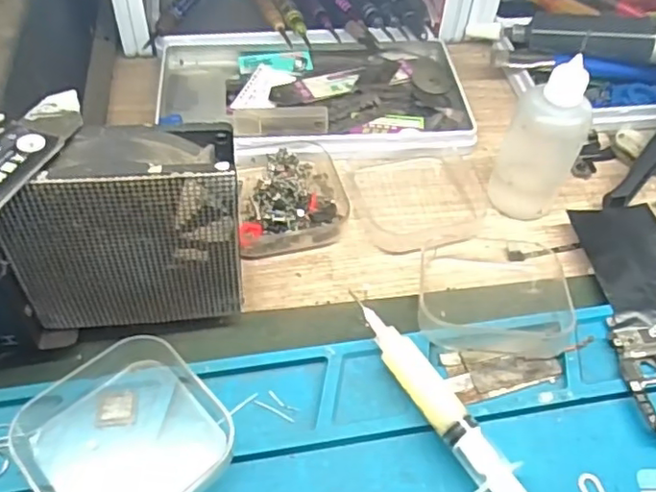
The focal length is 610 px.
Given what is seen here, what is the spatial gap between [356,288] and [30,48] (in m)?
0.17

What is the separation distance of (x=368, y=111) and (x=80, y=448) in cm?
23.0

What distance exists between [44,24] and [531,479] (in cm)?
27.8

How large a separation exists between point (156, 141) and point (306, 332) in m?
0.10

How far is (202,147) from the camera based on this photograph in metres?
0.21

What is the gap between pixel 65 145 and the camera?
0.20 metres

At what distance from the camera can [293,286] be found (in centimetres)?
27.8

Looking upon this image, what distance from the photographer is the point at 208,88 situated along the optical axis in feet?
1.19

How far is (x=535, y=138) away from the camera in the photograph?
0.913 ft

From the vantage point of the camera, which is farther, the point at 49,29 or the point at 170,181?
the point at 49,29

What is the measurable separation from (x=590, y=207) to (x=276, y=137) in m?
0.17

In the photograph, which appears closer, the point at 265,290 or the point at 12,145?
the point at 12,145

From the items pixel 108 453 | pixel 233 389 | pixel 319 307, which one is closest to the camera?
pixel 108 453

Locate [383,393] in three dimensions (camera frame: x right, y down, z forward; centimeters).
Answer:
(2.2, 5.8, 23.9)

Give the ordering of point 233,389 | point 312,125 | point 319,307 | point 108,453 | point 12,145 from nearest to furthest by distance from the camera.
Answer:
point 12,145 < point 108,453 < point 233,389 < point 319,307 < point 312,125

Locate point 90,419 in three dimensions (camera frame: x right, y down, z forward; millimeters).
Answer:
(-88, 64, 224)

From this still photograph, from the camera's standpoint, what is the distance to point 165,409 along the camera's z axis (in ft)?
0.75

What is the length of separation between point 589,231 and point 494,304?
0.07 metres

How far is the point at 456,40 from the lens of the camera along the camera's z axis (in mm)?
403

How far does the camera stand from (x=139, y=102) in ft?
1.16

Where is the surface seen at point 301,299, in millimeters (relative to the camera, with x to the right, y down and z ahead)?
(-12, 24, 274)

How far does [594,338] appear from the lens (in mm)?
260

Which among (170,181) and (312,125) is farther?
(312,125)
